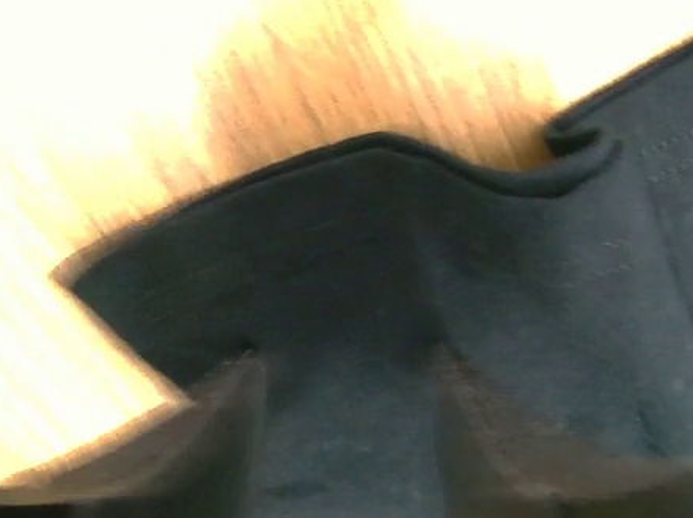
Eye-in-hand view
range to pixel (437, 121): 12 cm.
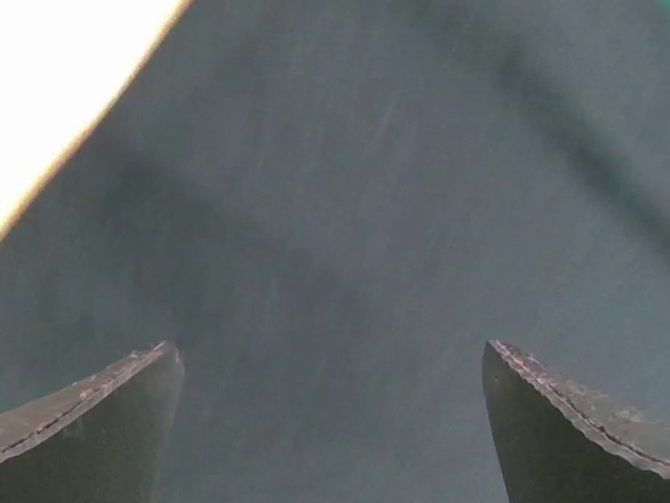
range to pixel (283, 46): 22 cm.
